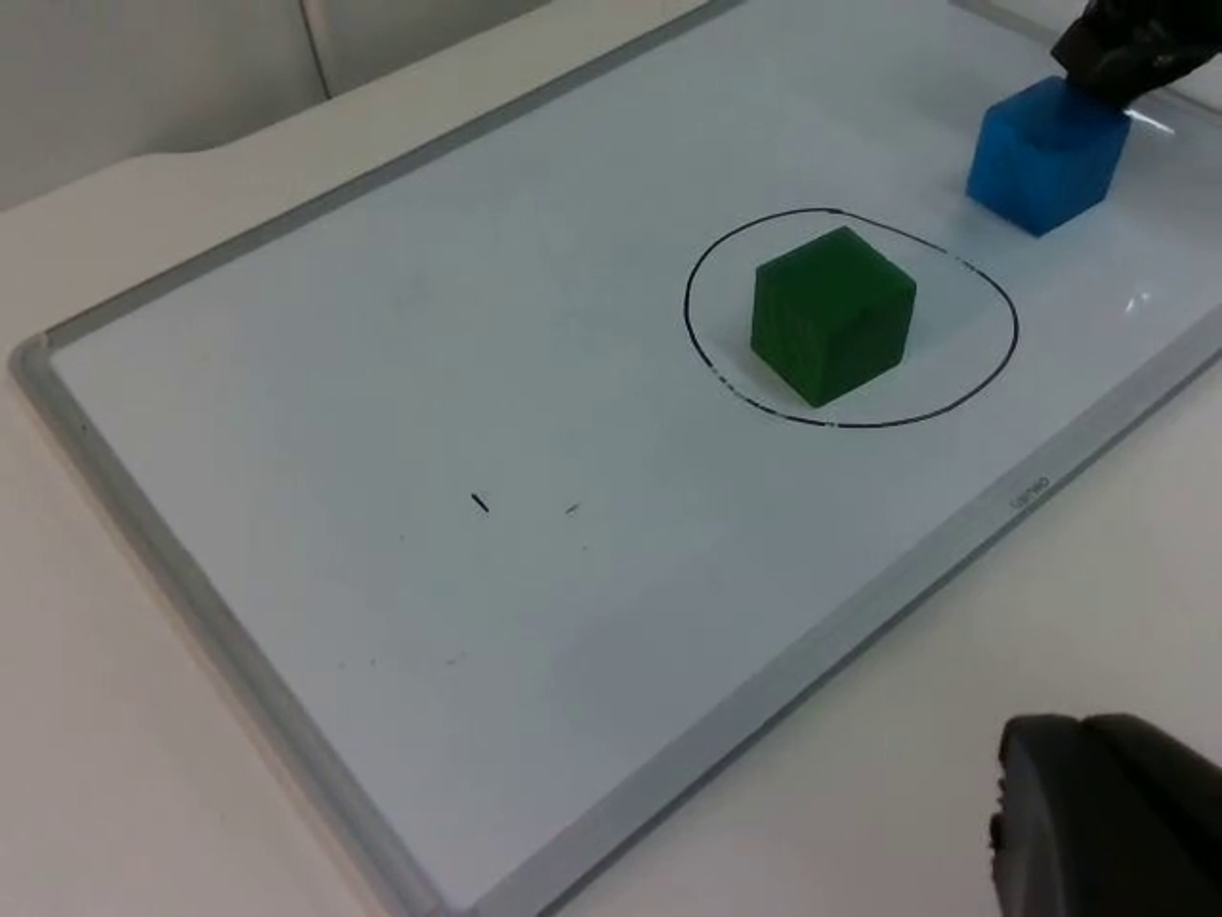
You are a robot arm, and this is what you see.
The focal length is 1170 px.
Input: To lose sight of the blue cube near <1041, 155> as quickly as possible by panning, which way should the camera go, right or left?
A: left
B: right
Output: A
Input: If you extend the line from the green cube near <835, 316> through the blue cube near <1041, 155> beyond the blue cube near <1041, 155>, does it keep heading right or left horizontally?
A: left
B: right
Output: B
